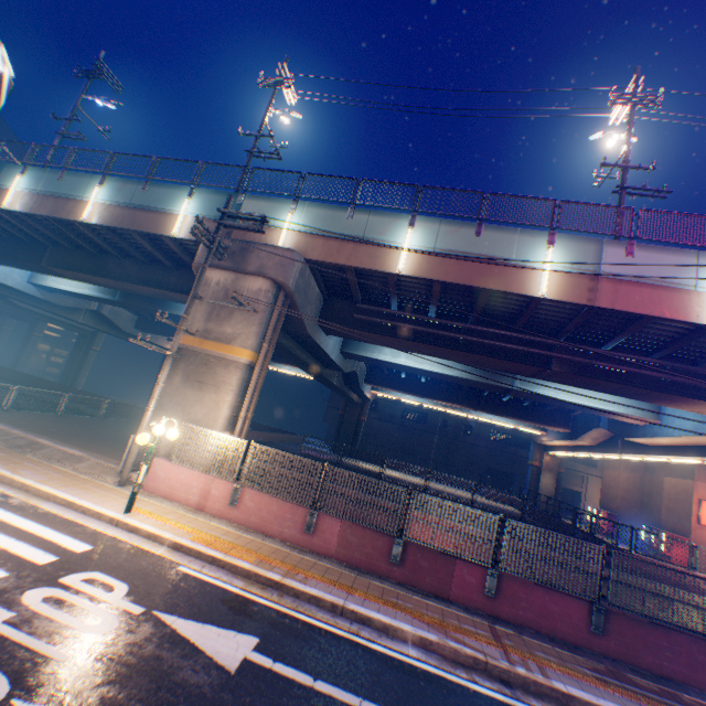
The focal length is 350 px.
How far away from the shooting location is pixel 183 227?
15.5 m

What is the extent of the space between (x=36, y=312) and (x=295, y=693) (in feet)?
183

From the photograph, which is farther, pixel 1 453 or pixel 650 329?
pixel 650 329

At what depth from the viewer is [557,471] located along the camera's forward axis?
123ft

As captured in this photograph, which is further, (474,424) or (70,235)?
(474,424)

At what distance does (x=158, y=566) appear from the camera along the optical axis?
23.0ft

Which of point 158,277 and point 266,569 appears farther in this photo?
point 158,277

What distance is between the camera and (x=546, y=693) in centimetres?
618

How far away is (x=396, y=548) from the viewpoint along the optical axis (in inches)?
352

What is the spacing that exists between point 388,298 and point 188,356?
869 centimetres

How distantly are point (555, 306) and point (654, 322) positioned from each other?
3.20m

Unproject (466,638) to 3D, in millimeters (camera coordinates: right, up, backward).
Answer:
(2250, -5674, -7023)

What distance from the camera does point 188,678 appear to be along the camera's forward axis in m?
4.52

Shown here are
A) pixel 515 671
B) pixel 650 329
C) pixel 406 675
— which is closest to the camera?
pixel 406 675

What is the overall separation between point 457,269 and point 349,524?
929cm

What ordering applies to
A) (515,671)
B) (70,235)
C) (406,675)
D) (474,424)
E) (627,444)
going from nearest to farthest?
(406,675) → (515,671) → (70,235) → (627,444) → (474,424)

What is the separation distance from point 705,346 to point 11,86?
98.1 ft

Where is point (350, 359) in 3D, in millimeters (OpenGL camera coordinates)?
(-188, -415, -24125)

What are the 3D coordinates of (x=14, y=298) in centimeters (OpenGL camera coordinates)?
(-2743, 443, -2864)

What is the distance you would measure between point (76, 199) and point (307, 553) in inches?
757

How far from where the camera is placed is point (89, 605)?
539 centimetres

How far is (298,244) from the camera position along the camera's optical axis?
14367 millimetres

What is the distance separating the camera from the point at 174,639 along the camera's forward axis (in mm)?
5160
